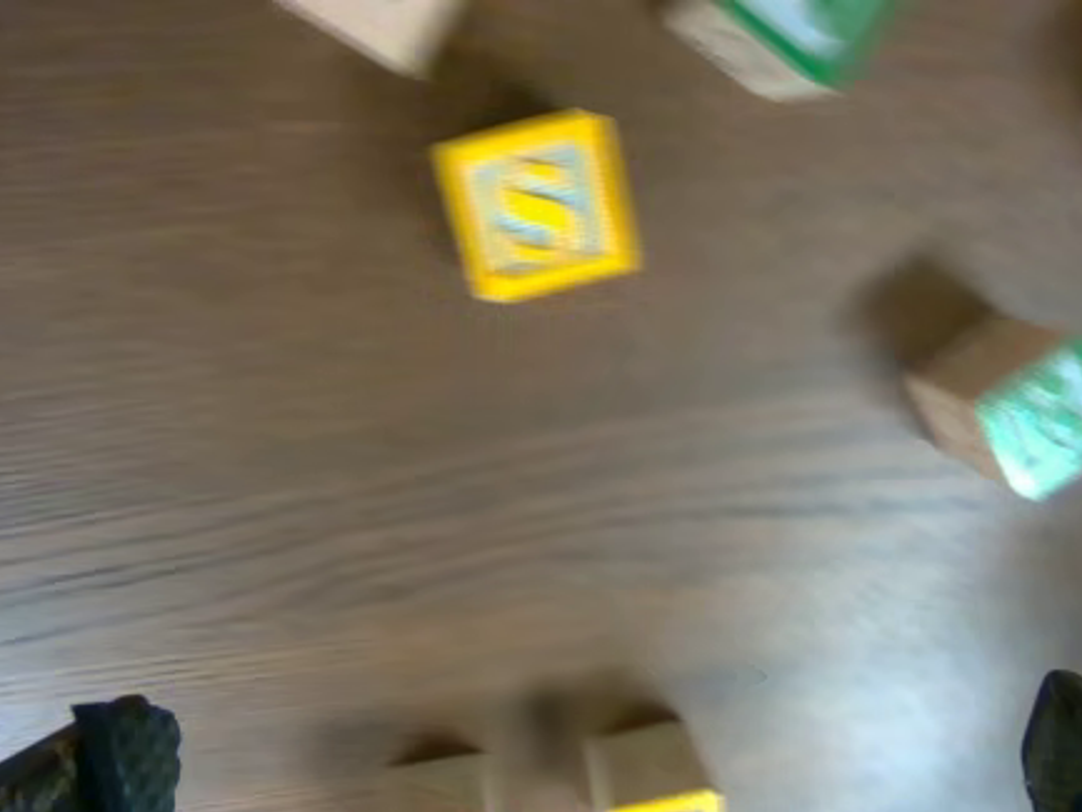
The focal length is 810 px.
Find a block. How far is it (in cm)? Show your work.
Location: (533, 173)
Edge pixels: (518, 124), (564, 288)
Apparent size = √((564 - 518)² + (288 - 124)²) = 170 px
True size ≈ 3.2 cm
Distance = focal length × true size / apparent size = 810 × 3.2 / 170 = 15.2 cm
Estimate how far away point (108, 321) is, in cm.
18.2
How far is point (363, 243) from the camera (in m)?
0.184
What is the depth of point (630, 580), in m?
0.224
